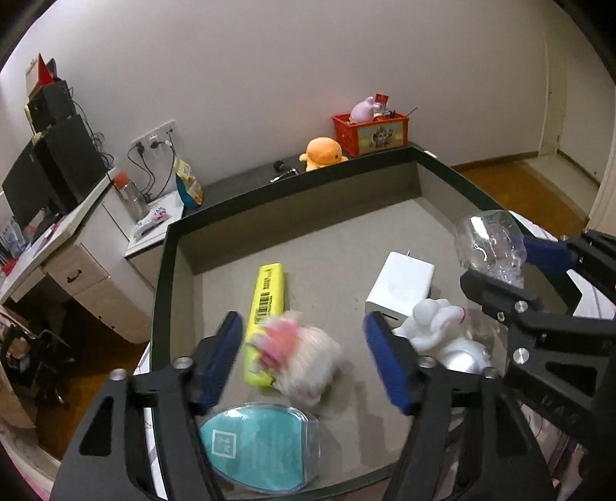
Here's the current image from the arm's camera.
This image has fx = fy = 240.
Input: Find the real distance, not the image one, between the orange plush at pixel (323,153) and the white figurine at pixel (435,323). I need it in mm.
Output: 872
Input: Please tell me the depth of the tray at pixel (292,192) as seen from the camera. I need it in mm.
Output: 222
Input: What is the distance between the camera and the red crate at pixel (369,133) (mm)?
Output: 924
Input: which one closer to camera, the orange plush at pixel (323,153) or the white charger at pixel (400,287)?
Output: white charger
Input: what is distance of the spot at (277,399) to the camera
I need it in mm.
Output: 133
